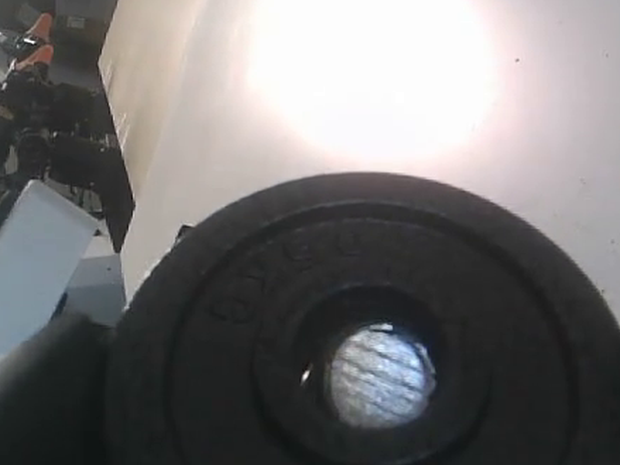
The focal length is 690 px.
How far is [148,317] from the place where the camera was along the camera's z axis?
0.368 ft

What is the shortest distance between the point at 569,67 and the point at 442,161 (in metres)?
0.080

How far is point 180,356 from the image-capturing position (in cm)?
10.9

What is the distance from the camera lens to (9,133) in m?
1.395

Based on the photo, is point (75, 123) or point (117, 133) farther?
point (75, 123)

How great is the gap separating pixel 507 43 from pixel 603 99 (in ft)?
0.234

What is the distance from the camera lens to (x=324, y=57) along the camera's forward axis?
494 mm

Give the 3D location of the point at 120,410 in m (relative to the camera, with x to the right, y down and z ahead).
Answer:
(-0.027, 0.026, 0.105)

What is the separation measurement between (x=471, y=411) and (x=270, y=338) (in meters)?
0.031

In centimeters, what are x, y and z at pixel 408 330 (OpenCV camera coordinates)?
(1.6, 1.6, 11.2)

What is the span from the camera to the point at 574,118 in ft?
0.850

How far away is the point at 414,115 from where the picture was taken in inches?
14.34

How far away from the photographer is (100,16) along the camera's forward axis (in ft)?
9.340

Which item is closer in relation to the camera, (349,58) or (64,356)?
(64,356)

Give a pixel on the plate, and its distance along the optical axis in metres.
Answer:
(489, 303), 0.111 metres

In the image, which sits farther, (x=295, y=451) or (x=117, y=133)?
(x=117, y=133)

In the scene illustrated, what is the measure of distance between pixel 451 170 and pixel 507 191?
0.143 feet

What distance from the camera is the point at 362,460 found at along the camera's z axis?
0.099 meters
